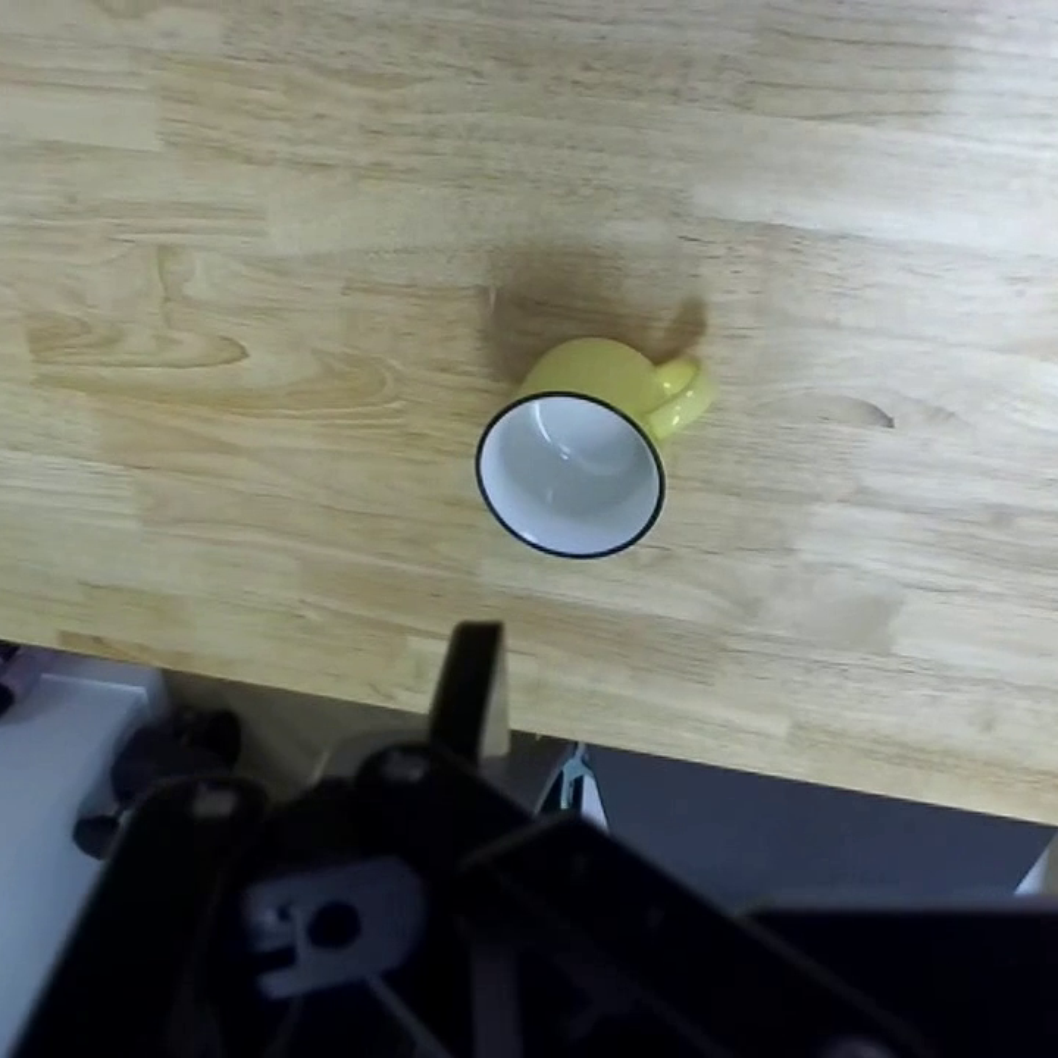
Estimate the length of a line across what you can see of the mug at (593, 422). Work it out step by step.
Physical size: about 11.5 cm
Endpoints: (536, 547), (629, 347)
Size in the image = sqrt((629 - 536)^2 + (547 - 347)^2) = 221 px
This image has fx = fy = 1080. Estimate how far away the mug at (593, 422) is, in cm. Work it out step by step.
Distance from the camera = focal length * physical size / size in the image = 1080 * 11.5 / 221 = 56.2 cm
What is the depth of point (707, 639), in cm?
68.6
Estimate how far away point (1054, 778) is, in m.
0.697
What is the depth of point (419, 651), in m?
0.738
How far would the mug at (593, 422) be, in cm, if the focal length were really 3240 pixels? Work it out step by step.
Distance from the camera = focal length * physical size / size in the image = 3240 * 11.5 / 221 = 168.6 cm
